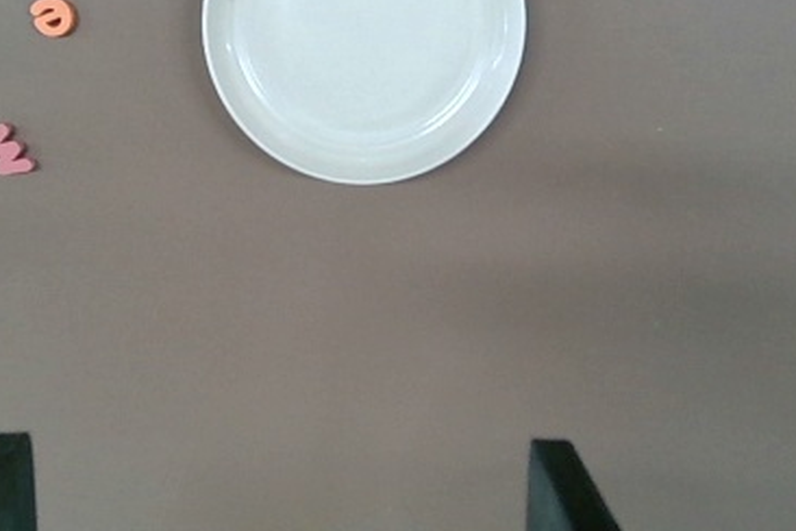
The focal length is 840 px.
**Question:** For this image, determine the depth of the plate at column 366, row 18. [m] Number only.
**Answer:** 0.536

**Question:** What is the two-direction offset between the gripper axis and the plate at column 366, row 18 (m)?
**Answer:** right 0.028, up 0.100

